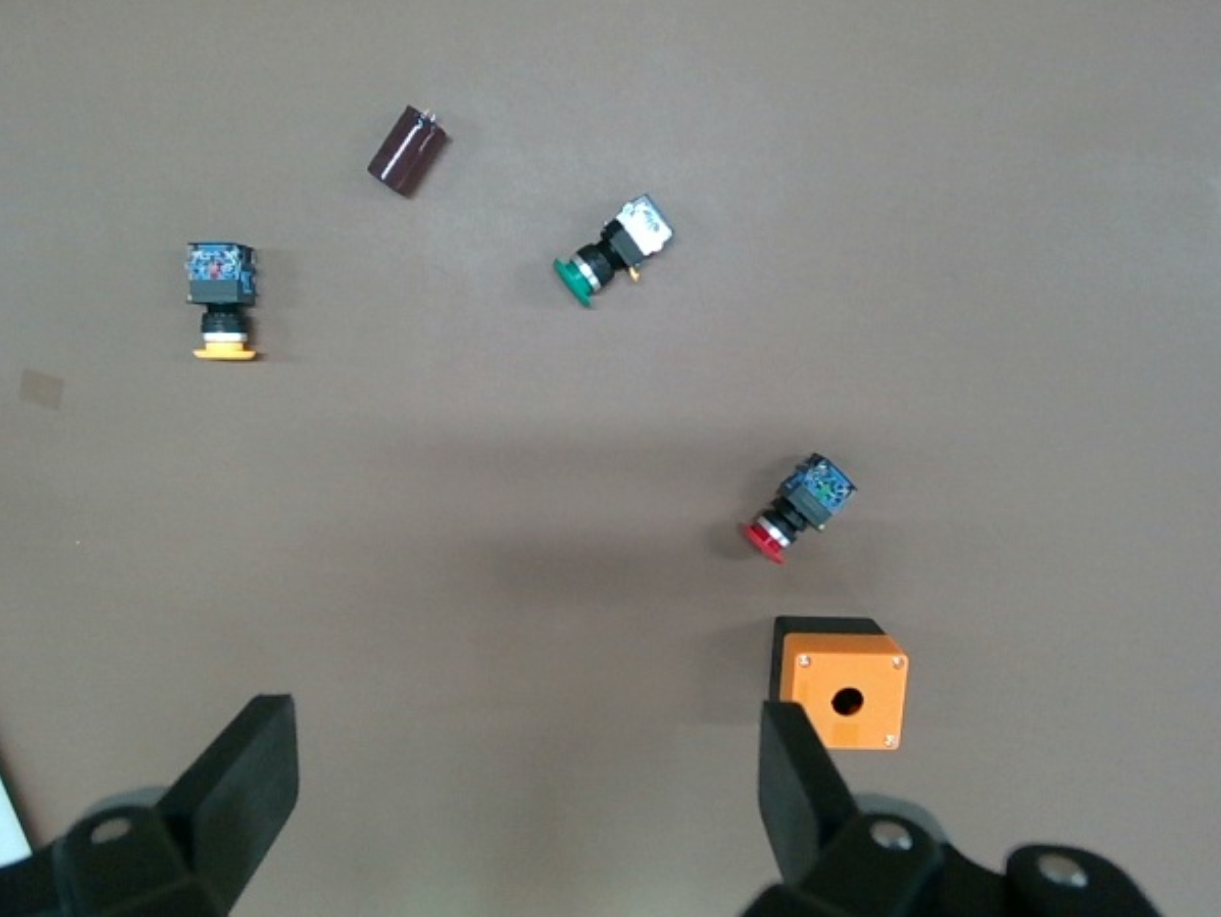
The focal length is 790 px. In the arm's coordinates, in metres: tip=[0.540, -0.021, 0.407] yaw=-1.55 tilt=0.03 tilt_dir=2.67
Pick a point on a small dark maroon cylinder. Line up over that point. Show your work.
Small dark maroon cylinder: at (415, 139)
Where the gripper would land: (573, 433)
Offset right in the picture ≈ -0.099 m
Offset up in the picture ≈ 0.198 m
Picture right, in the arm's axes = (cos(yaw), sin(yaw)) = (cos(-1.55), sin(-1.55)) = (0.021, -1.000)
Picture up, in the arm's axes = (-sin(yaw), cos(yaw)) = (1.000, 0.021)
Move = offset right × picture right + offset up × picture up = -0.099 × (0.021, -1.000) + 0.198 × (1.000, 0.021) = (0.196, 0.103) m
Goal = tip + move = (0.540, -0.021) + (0.196, 0.103) = (0.736, 0.082) m
Distance to move = √(0.196² + 0.103²) = 0.221 m
Lined up before moving (within 0.02 m)? 0.221 ≥ 0.02, so no
